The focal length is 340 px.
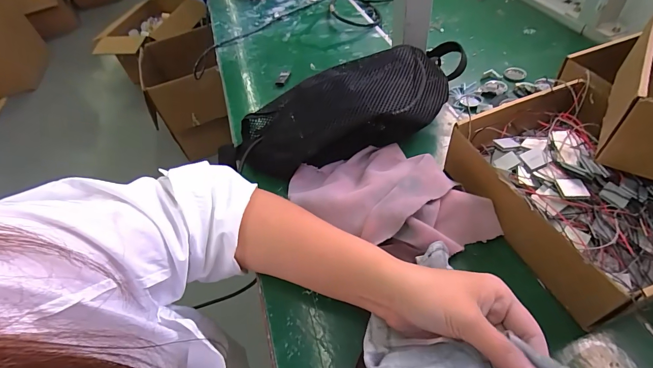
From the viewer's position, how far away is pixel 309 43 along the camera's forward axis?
2.092 ft

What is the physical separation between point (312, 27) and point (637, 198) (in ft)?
1.916

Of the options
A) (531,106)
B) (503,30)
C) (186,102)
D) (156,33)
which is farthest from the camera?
(156,33)

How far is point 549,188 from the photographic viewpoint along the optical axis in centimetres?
29.9

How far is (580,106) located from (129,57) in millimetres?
2244

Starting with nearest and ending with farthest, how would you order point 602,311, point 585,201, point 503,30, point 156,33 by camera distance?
point 602,311 < point 585,201 < point 503,30 < point 156,33

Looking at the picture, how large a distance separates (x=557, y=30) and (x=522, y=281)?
517 millimetres

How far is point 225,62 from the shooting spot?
63.0 centimetres

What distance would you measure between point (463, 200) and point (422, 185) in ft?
0.140

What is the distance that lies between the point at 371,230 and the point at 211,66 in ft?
4.052

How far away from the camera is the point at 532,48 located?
0.586 meters

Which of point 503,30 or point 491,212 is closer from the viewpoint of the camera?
point 491,212

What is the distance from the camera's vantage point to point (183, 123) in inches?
57.45

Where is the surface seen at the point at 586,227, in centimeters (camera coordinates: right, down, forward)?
(21.9, 3.7, 28.6)

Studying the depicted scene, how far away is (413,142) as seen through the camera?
1.436 feet

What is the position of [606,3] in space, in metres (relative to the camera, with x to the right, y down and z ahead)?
(0.447, -0.288, 0.541)

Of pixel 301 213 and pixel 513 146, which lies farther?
pixel 513 146

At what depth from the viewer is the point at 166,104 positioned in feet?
4.579

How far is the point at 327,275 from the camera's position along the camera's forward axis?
0.282 meters

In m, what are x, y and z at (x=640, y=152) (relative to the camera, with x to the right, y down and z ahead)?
(0.254, -0.025, 0.274)

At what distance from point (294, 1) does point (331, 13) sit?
146 mm

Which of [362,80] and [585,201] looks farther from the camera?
[362,80]

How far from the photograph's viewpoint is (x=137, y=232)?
0.827ft
